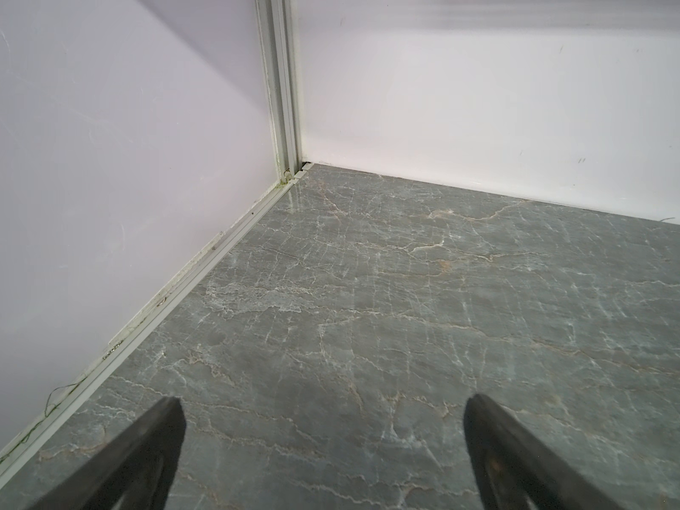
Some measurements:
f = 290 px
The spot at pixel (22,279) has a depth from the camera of 0.19 metres.
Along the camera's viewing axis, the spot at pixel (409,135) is 0.42 metres out.
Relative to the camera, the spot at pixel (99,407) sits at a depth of 0.19 metres.
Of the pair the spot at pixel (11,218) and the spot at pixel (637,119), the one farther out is the spot at pixel (637,119).
